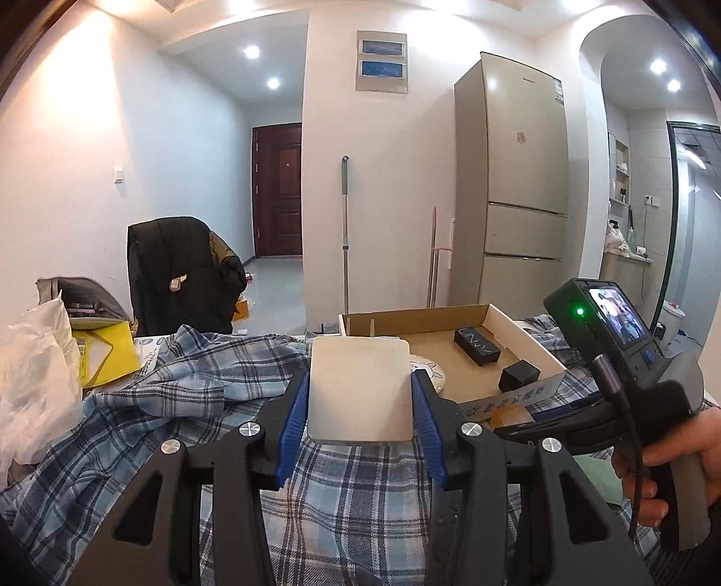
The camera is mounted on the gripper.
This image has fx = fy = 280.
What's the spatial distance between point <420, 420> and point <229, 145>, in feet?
It comes to 12.7ft.
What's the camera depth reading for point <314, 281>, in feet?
Approximately 5.6ft.
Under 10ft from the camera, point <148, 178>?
yes
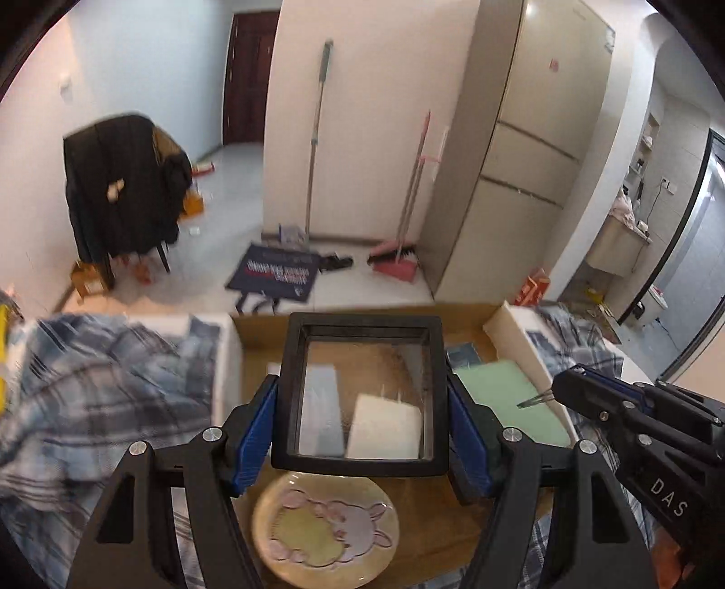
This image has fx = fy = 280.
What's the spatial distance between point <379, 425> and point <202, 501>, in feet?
It comes to 0.4ft.
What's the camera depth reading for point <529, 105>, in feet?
Approximately 2.3ft.
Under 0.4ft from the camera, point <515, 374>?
no
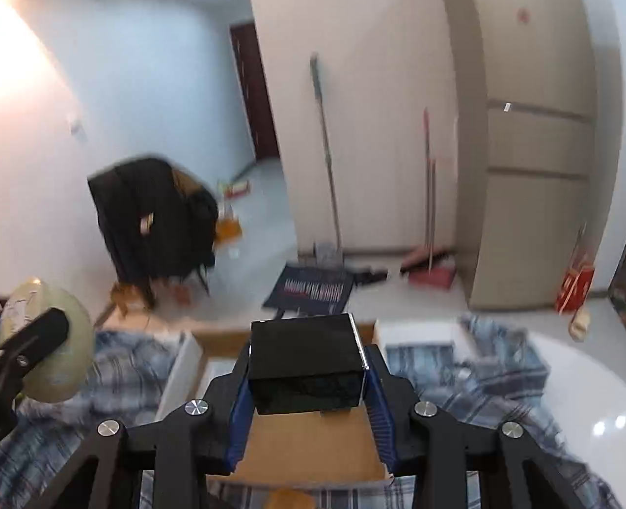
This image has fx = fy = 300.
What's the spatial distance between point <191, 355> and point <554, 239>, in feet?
It comes to 4.6ft.
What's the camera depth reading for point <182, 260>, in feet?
Approximately 4.6ft.
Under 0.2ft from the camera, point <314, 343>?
no
